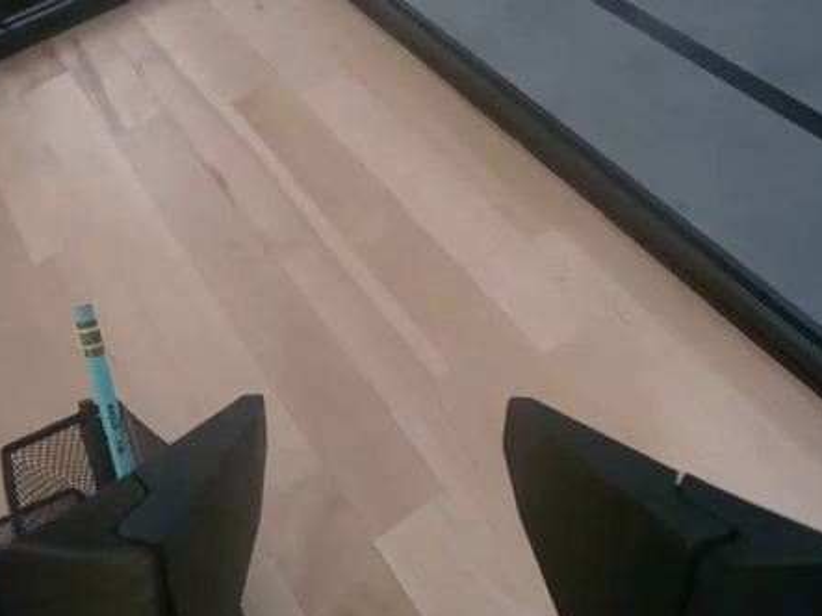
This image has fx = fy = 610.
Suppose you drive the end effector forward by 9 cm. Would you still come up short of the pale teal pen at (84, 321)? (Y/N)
Y
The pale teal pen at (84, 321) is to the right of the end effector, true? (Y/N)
N
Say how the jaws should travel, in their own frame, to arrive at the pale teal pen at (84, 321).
left by 10.8 cm; down by 2.2 cm; forward by 12.3 cm
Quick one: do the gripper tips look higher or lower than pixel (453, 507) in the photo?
higher
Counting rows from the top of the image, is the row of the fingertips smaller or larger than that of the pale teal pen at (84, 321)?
larger
